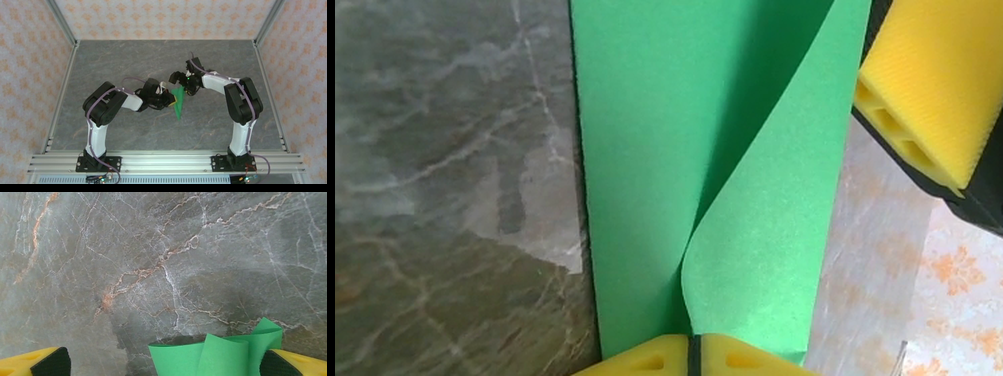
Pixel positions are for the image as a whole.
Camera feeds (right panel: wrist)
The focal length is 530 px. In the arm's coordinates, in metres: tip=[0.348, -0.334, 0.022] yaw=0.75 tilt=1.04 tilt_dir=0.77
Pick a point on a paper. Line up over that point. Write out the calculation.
Paper: pixel (666, 86)
Where the gripper would land: (655, 346)
Error right in the picture ≈ 0.001 m
Error up in the picture ≈ 0.050 m
Picture right, in the arm's axes = (cos(yaw), sin(yaw)) = (cos(0.75), sin(0.75)) = (0.732, 0.682)
Picture up, in the arm's axes = (-sin(yaw), cos(yaw)) = (-0.682, 0.732)
Move = error right * picture right + error up * picture up = 0.001 * (0.732, 0.682) + 0.050 * (-0.682, 0.732) = (-0.033, 0.037) m
New position = tip + move = (0.348, -0.334) + (-0.033, 0.037) = (0.315, -0.297) m
Distance to move = sqrt((-0.033)^2 + 0.037^2) = 0.050 m
Already lined up (within 0.02 m)? 0.050 >= 0.02, so no
